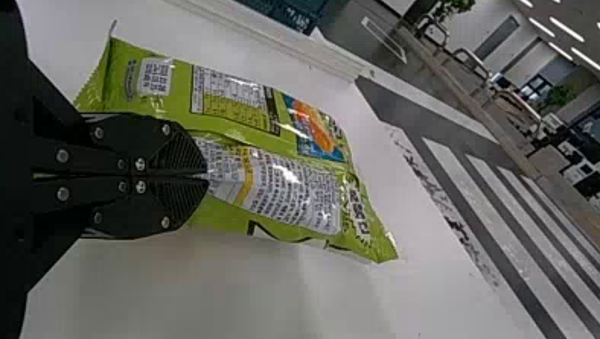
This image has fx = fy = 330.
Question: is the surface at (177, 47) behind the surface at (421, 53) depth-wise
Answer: Nope.

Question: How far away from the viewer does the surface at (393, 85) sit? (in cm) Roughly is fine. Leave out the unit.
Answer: 420

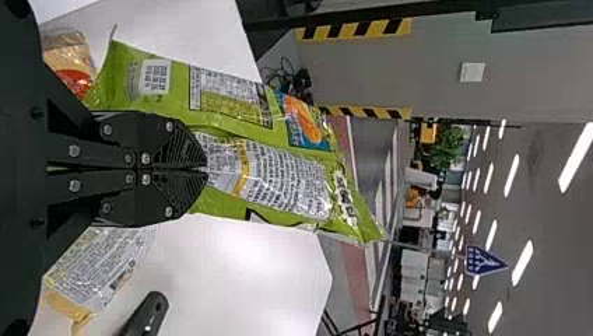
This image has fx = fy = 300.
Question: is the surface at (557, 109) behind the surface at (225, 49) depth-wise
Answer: Yep.

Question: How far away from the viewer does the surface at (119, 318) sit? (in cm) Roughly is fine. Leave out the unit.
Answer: 38

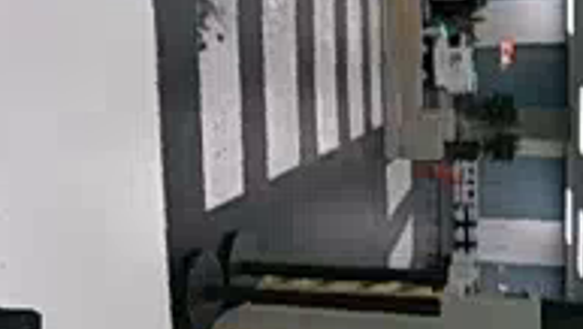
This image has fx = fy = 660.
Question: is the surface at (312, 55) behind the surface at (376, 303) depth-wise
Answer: Yep.

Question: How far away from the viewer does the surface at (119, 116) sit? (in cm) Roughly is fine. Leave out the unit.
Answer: 58

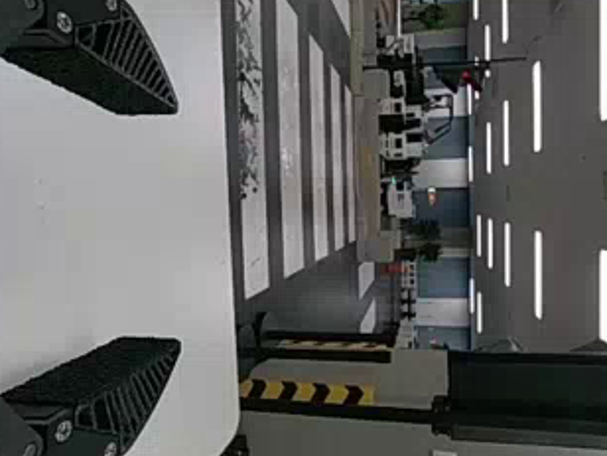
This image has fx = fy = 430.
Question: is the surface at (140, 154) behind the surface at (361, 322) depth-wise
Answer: Nope.

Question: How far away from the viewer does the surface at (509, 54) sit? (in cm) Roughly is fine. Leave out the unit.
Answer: 763

